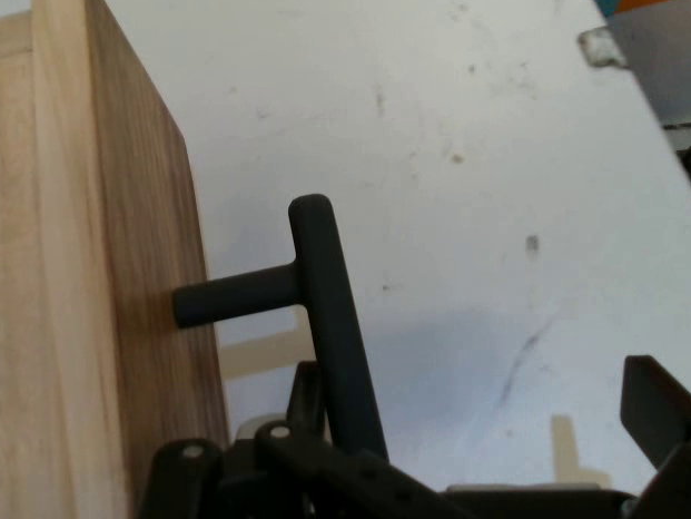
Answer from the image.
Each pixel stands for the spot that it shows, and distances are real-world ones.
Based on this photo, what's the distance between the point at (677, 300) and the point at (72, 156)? 22.2 cm
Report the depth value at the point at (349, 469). 11.2 cm
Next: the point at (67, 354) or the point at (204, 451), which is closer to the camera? The point at (204, 451)
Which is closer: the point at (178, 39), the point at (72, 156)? The point at (72, 156)
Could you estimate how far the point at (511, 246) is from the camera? 27.8 cm
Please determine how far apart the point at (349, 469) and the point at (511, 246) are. 18.4 cm
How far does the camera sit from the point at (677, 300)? 26.3 cm
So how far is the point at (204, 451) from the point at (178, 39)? 26.3 cm
